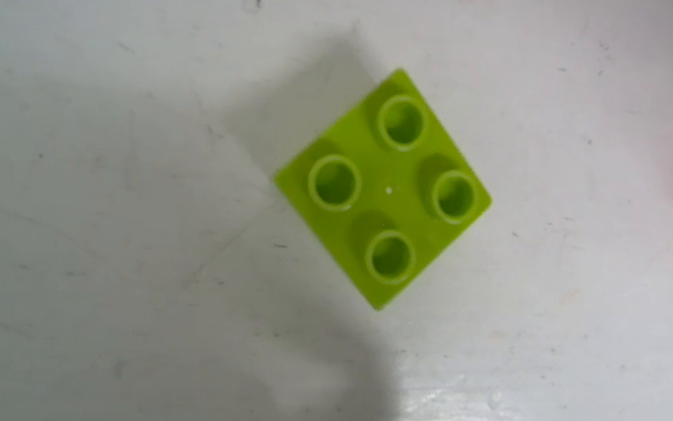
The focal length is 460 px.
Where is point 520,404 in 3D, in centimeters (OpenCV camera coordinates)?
(4.7, 4.6, 11.3)

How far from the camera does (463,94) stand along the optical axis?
107 millimetres

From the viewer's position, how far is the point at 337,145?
0.275ft

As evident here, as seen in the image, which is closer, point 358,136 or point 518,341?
point 358,136

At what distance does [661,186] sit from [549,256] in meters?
0.037

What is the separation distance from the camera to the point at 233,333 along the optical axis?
103mm

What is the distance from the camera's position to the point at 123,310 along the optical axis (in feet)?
0.326

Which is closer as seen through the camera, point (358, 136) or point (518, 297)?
point (358, 136)

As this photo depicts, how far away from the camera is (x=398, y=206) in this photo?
86mm

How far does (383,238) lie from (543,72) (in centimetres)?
6.2

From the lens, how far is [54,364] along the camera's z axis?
0.321 ft

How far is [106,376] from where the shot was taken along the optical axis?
10.0 cm

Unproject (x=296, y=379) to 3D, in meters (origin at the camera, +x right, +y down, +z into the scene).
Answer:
(-0.008, 0.036, 0.105)

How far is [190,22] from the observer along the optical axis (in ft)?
0.322

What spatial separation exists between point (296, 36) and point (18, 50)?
52mm

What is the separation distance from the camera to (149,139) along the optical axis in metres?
0.098

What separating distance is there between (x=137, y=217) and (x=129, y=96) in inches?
0.89

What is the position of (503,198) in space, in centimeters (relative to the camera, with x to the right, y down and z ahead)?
(4.1, -0.3, 10.9)
